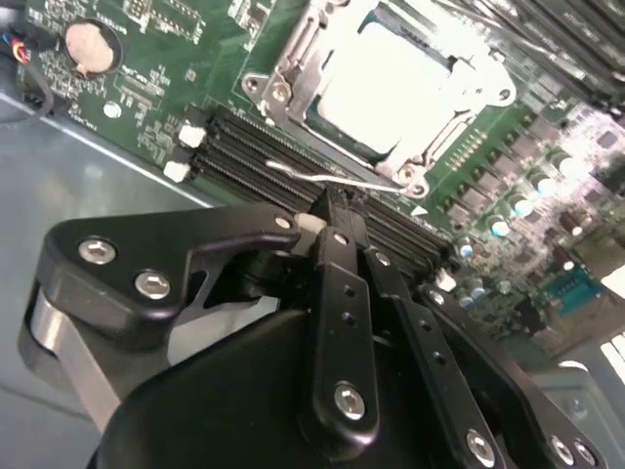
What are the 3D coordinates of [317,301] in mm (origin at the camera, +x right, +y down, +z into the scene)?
(2, 15, 86)

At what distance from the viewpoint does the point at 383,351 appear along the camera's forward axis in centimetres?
9.0

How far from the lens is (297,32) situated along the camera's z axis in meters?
0.154

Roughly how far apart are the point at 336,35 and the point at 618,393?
0.203 m

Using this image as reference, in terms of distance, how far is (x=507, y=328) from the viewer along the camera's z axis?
0.241 meters

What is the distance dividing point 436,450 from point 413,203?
146 millimetres

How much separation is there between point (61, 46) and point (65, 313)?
154 mm

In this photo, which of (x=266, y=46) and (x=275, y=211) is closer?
(x=275, y=211)

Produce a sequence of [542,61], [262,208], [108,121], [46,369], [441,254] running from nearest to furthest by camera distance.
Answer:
[46,369] < [262,208] < [542,61] < [108,121] < [441,254]

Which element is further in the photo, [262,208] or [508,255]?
[508,255]

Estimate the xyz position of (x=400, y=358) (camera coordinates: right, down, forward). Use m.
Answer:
(0.020, 0.028, 0.087)

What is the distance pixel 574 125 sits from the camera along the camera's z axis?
0.559ft

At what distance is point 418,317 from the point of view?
96mm

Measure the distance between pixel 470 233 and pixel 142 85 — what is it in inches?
7.00

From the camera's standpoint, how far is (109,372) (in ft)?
0.206

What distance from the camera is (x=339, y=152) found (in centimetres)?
18.4

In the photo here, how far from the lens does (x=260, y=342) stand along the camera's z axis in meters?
0.075

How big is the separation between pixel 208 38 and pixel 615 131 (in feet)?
0.601

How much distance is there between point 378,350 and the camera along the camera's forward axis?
0.090 meters

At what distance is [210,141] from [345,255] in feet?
0.317

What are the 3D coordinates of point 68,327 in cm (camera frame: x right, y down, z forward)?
(-4.2, 1.7, 6.7)

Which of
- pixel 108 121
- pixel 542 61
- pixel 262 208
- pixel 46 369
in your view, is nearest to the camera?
pixel 46 369
